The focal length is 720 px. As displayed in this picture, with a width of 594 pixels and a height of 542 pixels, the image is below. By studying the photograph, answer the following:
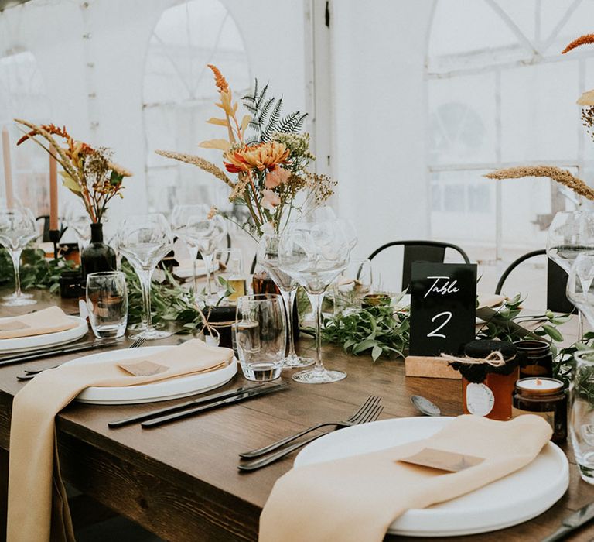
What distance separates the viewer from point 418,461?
31.9 inches

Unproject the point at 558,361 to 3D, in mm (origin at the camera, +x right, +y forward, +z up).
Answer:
(476, 1318, -164)

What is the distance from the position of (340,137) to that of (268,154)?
11.6 feet

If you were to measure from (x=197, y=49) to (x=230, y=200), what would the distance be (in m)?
4.65

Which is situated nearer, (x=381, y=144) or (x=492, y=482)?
(x=492, y=482)

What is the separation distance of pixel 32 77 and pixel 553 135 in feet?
17.1

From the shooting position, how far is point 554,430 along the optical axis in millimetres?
946

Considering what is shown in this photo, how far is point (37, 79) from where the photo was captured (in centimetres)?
715

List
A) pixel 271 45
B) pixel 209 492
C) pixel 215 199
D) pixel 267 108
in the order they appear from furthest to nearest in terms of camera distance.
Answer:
pixel 215 199
pixel 271 45
pixel 267 108
pixel 209 492

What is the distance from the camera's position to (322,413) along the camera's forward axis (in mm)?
1124

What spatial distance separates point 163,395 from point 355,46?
403 centimetres

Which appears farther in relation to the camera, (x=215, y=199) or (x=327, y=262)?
(x=215, y=199)

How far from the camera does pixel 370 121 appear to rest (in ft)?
15.9

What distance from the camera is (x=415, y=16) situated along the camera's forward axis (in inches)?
177

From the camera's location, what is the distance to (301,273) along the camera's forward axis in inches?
51.2

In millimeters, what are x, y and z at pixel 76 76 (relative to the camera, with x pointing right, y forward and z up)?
(-2068, 6809, 1828)

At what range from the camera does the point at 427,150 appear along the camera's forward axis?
464 cm

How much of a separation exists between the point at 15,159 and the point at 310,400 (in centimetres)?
701

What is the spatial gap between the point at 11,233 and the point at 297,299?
1103mm

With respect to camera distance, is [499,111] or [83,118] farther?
[83,118]

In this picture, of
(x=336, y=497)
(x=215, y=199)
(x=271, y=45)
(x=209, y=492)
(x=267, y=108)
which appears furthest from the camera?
(x=215, y=199)

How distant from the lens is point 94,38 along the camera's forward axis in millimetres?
6641

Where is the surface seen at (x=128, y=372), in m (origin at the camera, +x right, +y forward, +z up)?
(-0.30, 1.31, -0.18)
